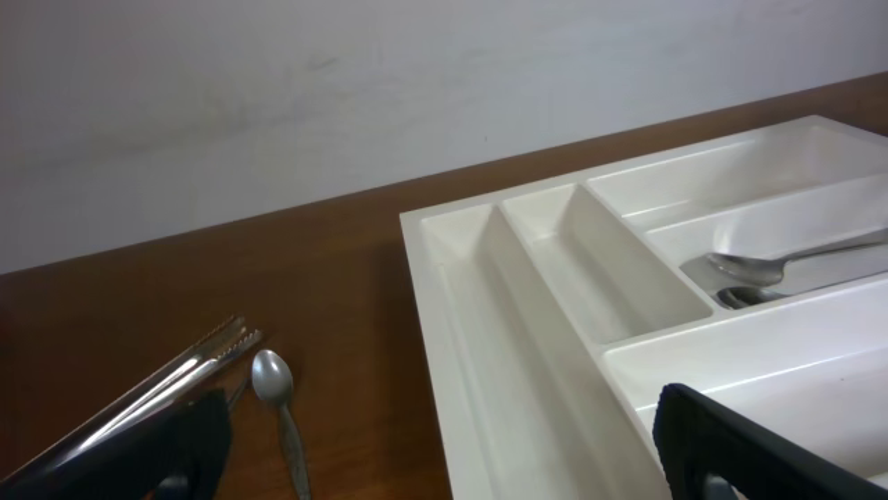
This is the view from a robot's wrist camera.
To get my fingers lined up with the metal spoon near (756,271), which way and how far do I move sideways? 241 millimetres right
What's the camera depth reading for the metal spoon near (756,271)? 346 millimetres
